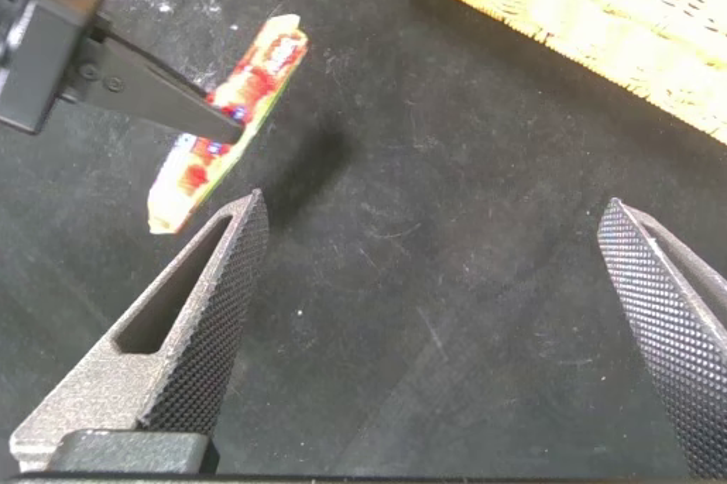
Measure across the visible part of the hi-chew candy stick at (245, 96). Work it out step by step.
Actual span ≈ 13.8 cm
Edge pixels: (150, 229), (299, 23)
Span in the image = √((299 − 150)² + (229 − 23)²) = 254 px
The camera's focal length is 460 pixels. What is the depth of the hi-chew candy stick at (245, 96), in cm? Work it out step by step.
Distance = focal length × actual span / span in the image = 460 × 13.8 / 254 = 25.0 cm
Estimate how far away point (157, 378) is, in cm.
7.9
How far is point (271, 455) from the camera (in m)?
0.276
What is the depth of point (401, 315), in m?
0.274
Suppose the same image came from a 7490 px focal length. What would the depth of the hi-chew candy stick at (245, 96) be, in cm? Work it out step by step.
Distance = focal length × actual span / span in the image = 7490 × 13.8 / 254 = 406.9 cm
